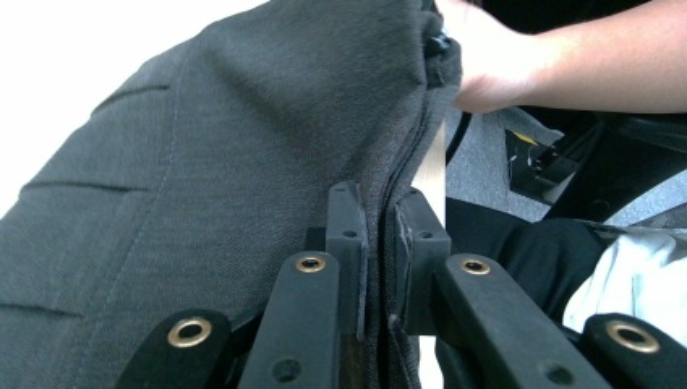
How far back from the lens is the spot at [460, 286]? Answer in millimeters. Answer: Around 64 mm.
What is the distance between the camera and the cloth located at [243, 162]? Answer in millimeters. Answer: Roughly 176 mm.
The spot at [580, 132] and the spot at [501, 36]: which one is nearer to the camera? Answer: I'd say the spot at [501, 36].
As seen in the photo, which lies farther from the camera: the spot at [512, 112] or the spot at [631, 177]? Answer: the spot at [512, 112]
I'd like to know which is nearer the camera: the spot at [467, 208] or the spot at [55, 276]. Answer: The spot at [55, 276] is the nearer one.
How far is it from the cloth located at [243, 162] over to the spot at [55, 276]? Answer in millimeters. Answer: Around 100 mm.
